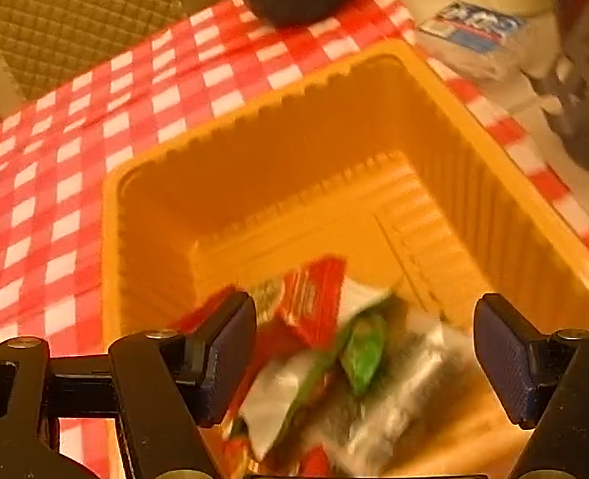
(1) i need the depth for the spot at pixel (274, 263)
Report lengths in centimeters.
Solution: 38.1 cm
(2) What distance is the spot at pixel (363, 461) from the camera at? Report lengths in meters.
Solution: 0.251 m
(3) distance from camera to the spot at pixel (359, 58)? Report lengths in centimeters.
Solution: 38.1 cm
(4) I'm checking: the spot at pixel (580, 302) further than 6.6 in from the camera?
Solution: yes
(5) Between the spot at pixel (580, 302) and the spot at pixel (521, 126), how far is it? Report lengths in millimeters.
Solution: 187 mm
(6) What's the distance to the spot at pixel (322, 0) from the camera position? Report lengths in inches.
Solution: 21.9 in
